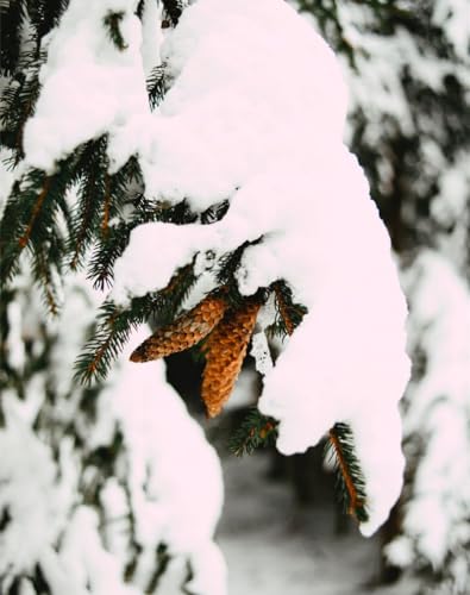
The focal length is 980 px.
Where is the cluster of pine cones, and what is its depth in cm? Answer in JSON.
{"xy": [214, 348], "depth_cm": 95.7}
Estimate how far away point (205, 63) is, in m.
1.071
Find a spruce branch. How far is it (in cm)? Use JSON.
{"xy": [125, 325], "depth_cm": 97.0}
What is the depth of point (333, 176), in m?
1.036
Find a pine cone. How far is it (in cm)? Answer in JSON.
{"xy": [226, 355], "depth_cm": 95.4}
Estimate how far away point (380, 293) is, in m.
1.004
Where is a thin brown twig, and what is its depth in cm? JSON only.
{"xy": [35, 213], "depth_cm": 99.0}
